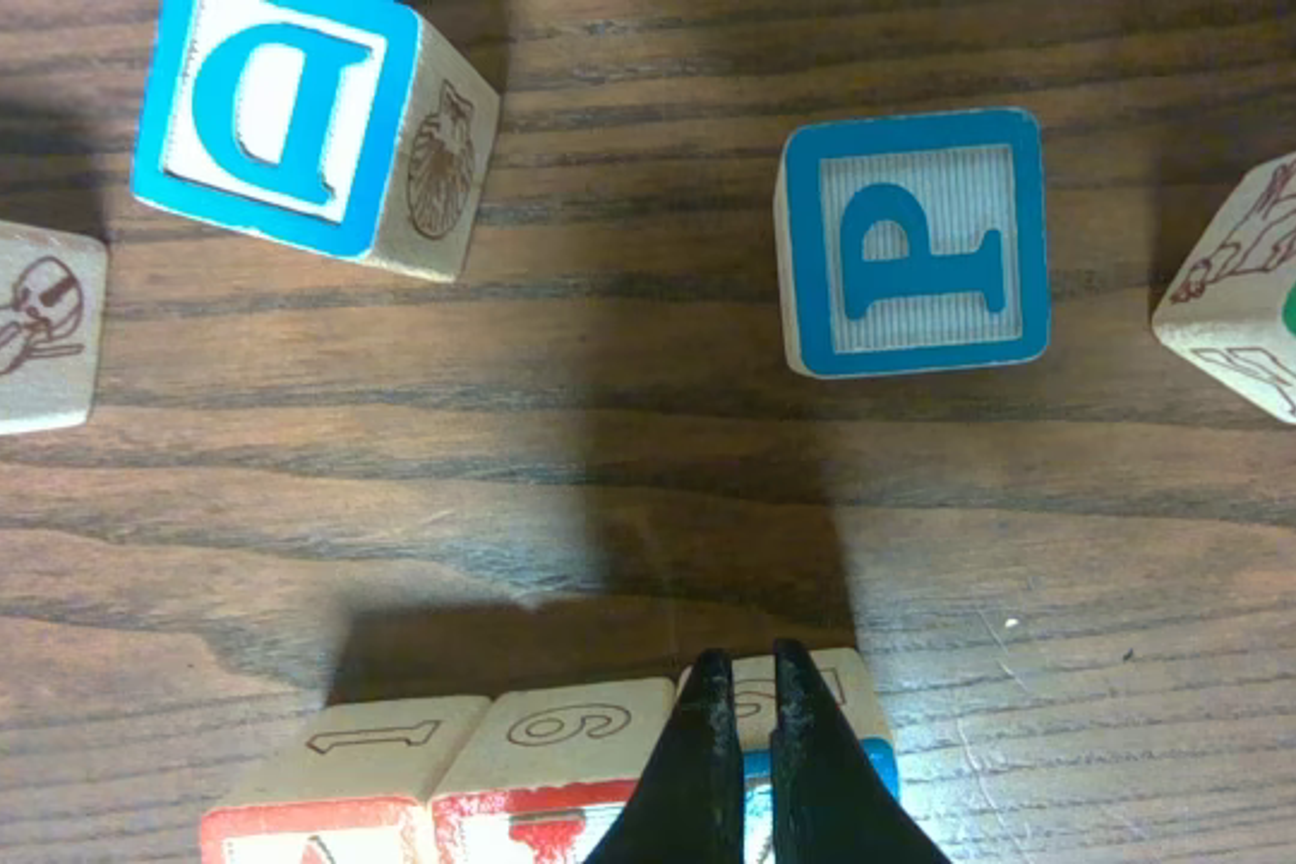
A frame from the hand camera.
Using depth, how far is the block at column 320, row 116 from the cube at column 913, row 248 (centimetres)? About 7.1 cm.
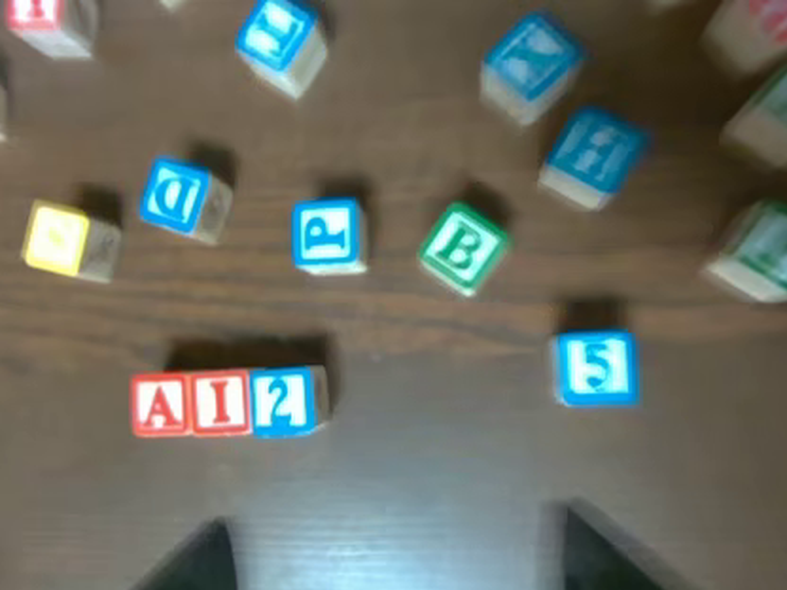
Using depth, how far is the yellow block at column 55, row 242 from the cube at column 464, row 248 (centimetres)? About 20.1 cm.
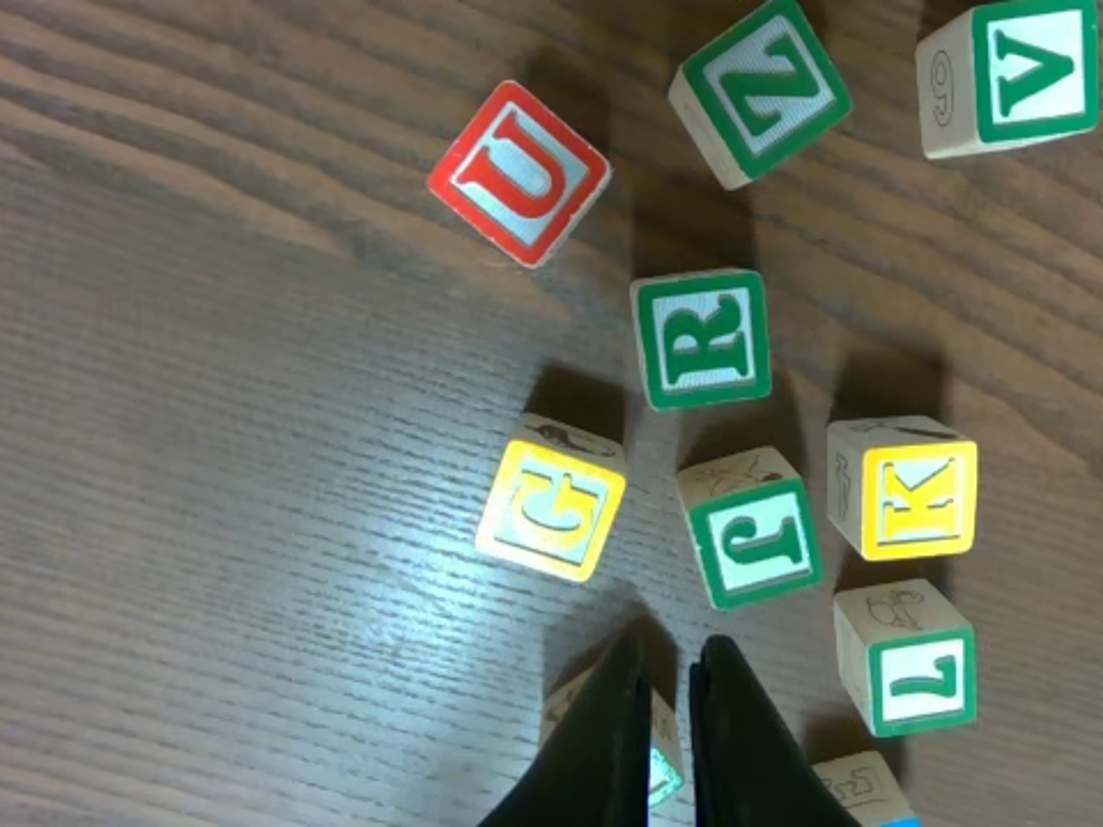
Using depth, how far is the cube at column 1009, row 60 from the yellow block at column 918, row 474 (centimetres)? About 9.8 cm.
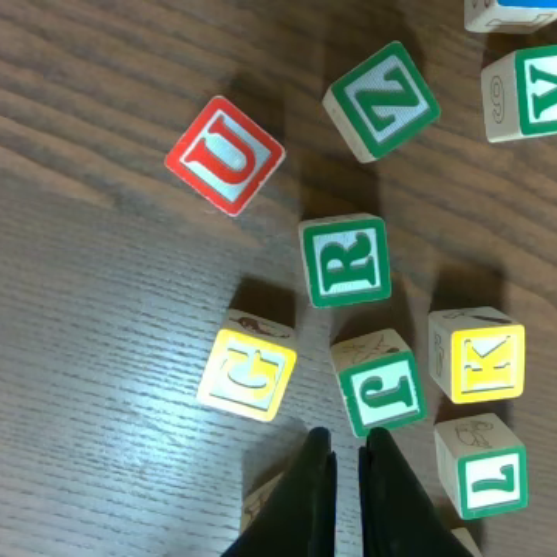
Using depth, how far is the green block at column 342, row 240 from the cube at column 379, row 102 (centimetres)? About 4.9 cm.
